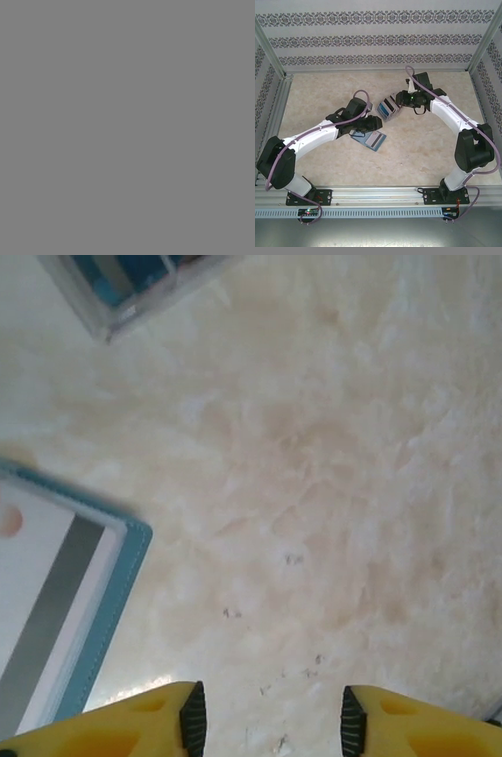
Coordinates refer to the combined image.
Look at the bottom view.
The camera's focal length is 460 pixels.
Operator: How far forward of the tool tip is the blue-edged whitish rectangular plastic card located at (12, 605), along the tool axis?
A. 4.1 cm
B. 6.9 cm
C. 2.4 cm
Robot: B
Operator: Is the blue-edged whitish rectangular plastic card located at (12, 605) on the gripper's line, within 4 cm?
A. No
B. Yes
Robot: A
